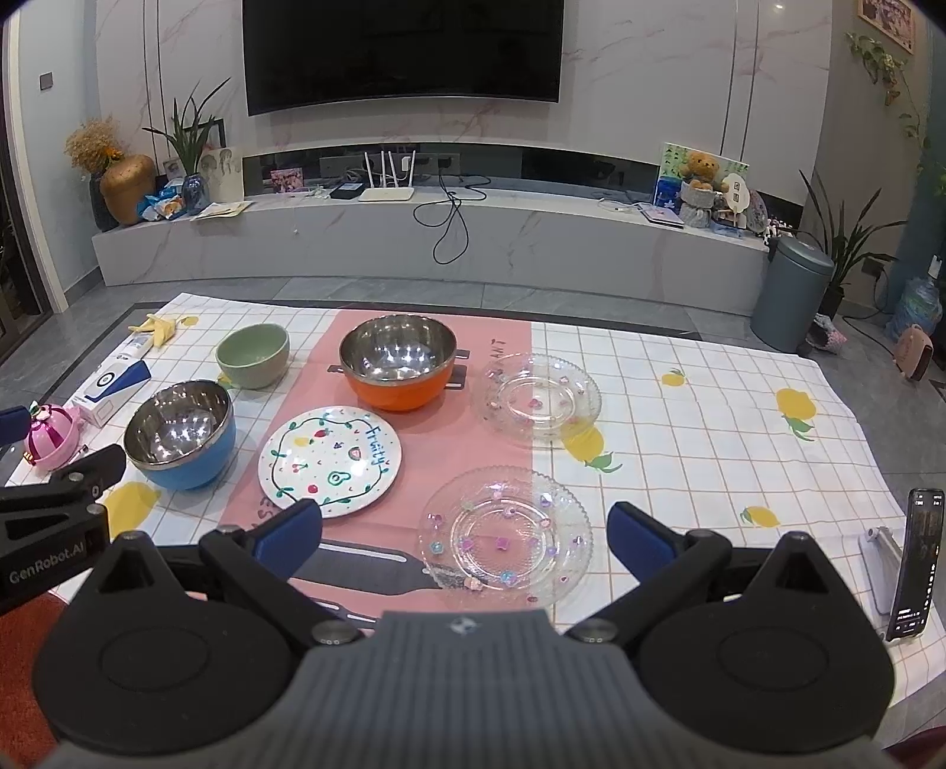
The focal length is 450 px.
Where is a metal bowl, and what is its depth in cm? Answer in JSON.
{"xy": [389, 351], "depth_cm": 49.1}
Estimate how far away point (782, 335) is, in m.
1.304
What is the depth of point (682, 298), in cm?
150.0
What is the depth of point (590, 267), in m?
1.485
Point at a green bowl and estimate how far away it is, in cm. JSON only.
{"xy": [261, 364], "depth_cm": 46.3}
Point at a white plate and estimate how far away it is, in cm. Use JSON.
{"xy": [333, 455], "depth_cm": 42.1}
